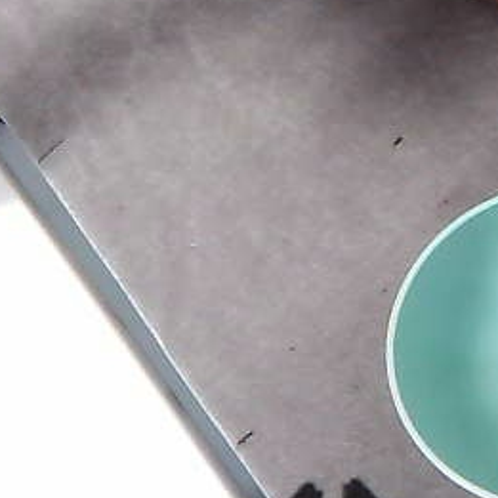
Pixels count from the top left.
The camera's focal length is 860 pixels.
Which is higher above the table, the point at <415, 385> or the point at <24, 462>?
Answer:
point at <415, 385>
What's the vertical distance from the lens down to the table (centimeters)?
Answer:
34.3
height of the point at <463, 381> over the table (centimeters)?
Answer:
1.7
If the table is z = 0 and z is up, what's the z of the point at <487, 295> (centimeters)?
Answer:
2.1
